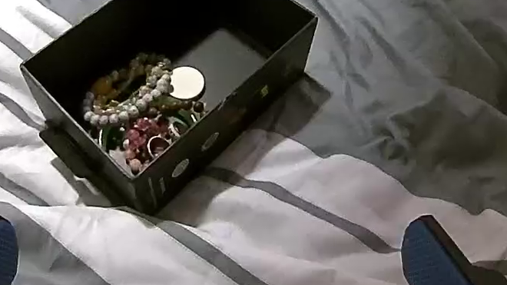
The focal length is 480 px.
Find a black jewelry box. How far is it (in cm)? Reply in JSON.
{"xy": [201, 12], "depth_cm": 40.6}
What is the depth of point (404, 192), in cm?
30.0
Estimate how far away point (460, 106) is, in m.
0.33
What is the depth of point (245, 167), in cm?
31.3
